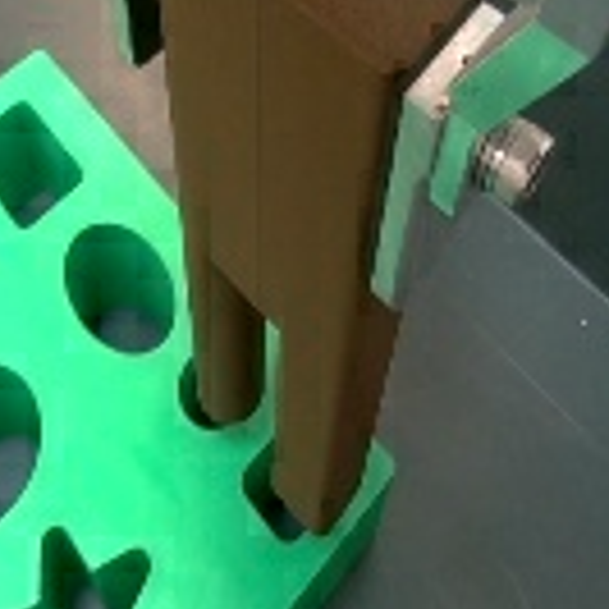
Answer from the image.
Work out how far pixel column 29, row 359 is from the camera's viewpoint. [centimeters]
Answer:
It's about 26.8 centimeters away.
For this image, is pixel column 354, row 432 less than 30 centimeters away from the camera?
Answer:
yes
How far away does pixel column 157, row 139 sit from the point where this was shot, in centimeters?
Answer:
About 38.6 centimeters from the camera.
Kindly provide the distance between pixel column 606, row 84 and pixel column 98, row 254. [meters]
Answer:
approx 0.226 meters
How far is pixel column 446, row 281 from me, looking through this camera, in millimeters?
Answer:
Somewhere near 356 millimeters.
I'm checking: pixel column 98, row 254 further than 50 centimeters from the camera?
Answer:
no
